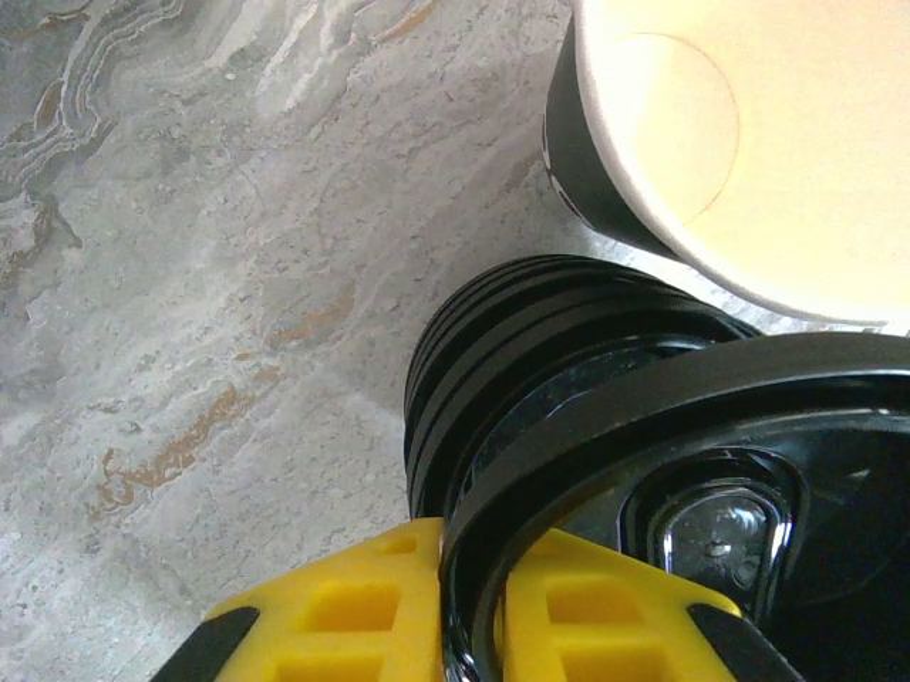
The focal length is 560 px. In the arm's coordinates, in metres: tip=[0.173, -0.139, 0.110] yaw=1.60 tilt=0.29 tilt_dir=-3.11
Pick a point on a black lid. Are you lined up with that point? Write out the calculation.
Black lid: at (681, 414)
Where the gripper would land: (469, 551)
Error right in the picture ≈ 0.022 m
Error up in the picture ≈ 0.032 m
Picture right, in the arm's axes = (cos(yaw), sin(yaw)) = (cos(1.60), sin(1.60)) = (-0.029, 1.000)
Picture up, in the arm's axes = (-sin(yaw), cos(yaw)) = (-1.000, -0.029)
Move = error right * picture right + error up * picture up = 0.022 * (-0.029, 1.000) + 0.032 * (-1.000, -0.029) = (-0.033, 0.021) m
Target = tip + move = (0.173, -0.139) + (-0.033, 0.021) = (0.140, -0.118) m
Length of the move = sqrt((-0.033)^2 + 0.021^2) = 0.039 m
Lined up (within 0.02 m)? 0.039 >= 0.02, so no
